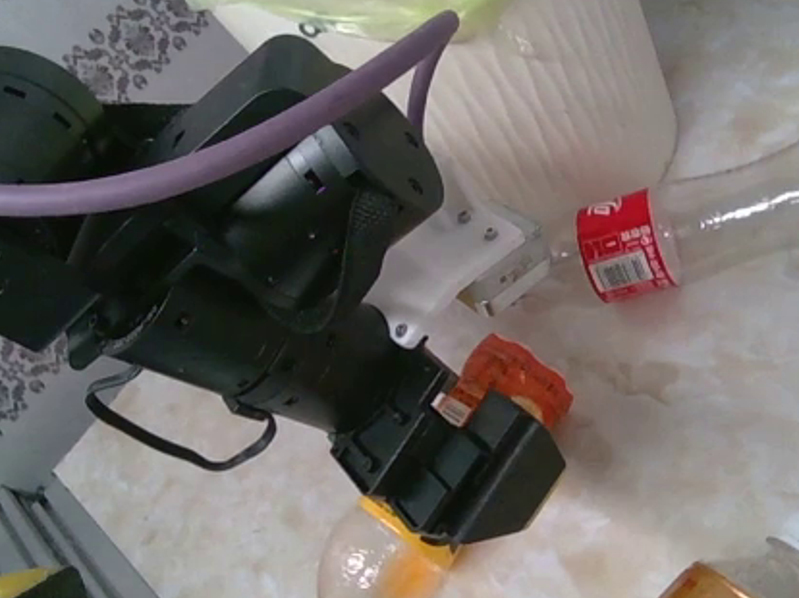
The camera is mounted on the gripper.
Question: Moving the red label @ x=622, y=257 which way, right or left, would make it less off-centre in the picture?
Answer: left

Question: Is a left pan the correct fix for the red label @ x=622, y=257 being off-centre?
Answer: no

